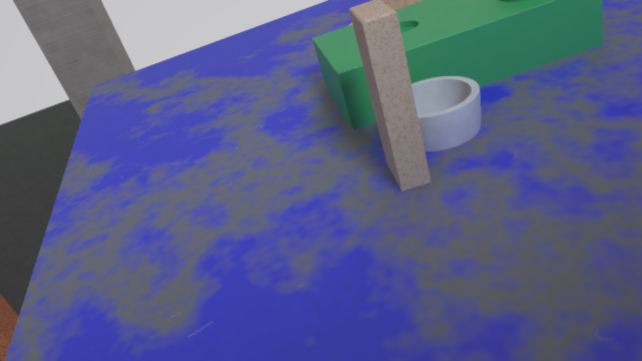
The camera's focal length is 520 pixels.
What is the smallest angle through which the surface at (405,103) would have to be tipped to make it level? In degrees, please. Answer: 90°
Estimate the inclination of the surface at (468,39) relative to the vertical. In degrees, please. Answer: 0°
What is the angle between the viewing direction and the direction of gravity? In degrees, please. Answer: 60°
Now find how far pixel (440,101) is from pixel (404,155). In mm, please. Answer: 86 mm
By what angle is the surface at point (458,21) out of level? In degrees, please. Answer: 0°
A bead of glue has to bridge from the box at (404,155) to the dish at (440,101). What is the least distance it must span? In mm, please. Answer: 4 mm
